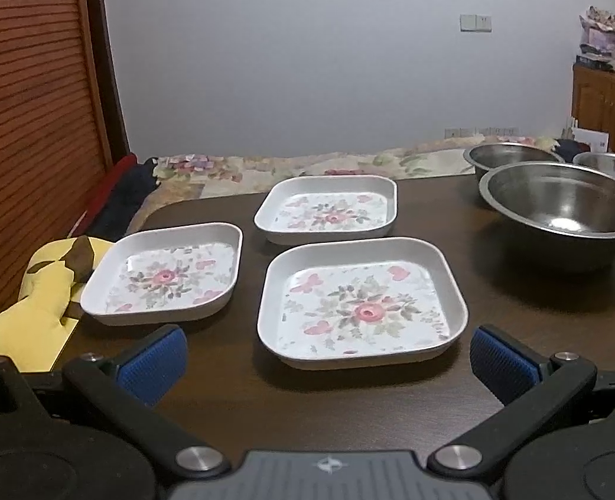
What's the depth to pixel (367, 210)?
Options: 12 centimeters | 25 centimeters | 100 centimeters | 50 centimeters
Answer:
50 centimeters
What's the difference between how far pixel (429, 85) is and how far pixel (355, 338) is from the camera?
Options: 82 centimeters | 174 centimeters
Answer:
174 centimeters
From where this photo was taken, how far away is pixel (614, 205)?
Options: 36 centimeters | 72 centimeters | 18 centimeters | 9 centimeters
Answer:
36 centimeters
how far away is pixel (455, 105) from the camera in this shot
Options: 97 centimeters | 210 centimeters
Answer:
210 centimeters
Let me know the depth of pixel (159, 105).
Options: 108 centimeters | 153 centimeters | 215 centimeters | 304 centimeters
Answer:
215 centimeters
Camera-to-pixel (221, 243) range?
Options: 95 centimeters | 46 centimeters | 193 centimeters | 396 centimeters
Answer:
46 centimeters
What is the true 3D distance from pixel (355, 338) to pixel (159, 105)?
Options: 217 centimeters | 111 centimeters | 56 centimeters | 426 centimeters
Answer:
217 centimeters
